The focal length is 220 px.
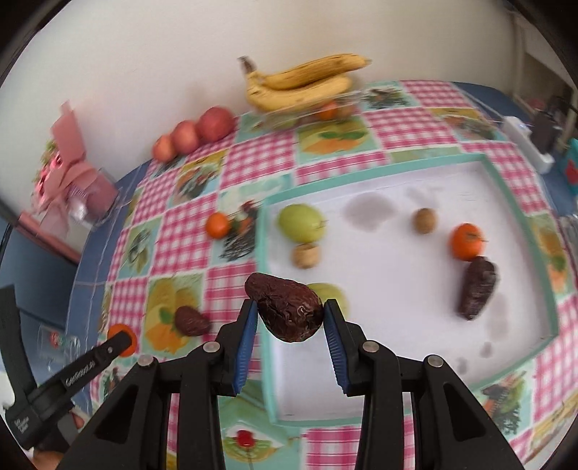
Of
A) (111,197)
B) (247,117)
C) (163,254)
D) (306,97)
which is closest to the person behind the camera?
(306,97)

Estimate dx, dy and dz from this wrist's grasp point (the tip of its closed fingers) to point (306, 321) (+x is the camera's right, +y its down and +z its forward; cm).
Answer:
(0.8, 0.0, -2.4)

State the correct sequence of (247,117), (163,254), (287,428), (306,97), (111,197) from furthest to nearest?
1. (111,197)
2. (247,117)
3. (163,254)
4. (306,97)
5. (287,428)

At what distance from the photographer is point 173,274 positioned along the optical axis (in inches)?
11.30

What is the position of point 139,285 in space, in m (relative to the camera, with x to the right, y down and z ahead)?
(-0.245, 0.061, 0.304)

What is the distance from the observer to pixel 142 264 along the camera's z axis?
0.323m

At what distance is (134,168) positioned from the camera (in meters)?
0.555

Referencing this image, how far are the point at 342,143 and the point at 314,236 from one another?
163mm

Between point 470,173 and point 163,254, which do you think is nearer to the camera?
point 470,173

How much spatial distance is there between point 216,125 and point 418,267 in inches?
16.65

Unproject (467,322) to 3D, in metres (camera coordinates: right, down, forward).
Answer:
(0.164, 0.068, 0.144)

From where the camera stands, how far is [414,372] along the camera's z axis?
6.2 centimetres

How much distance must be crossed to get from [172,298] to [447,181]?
1.271 feet

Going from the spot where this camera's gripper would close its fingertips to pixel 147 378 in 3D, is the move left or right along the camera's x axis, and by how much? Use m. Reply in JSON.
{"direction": "left", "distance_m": 0.048}

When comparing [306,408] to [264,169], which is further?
[264,169]

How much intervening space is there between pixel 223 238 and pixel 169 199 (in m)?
0.180

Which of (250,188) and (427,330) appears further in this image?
(250,188)

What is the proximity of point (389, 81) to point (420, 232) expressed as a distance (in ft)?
1.248

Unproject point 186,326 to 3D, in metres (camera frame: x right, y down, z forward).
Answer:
(-0.111, 0.085, 0.214)

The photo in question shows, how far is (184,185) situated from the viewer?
0.368 m

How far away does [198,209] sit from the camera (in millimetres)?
326

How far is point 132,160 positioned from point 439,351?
2.662ft

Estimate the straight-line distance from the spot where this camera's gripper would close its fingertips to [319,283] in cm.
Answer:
5.8

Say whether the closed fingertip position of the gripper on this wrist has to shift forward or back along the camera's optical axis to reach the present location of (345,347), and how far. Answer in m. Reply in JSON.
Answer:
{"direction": "back", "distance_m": 0.054}

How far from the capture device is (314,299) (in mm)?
111

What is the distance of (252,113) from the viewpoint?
428 mm

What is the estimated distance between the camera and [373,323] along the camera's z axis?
0.179m
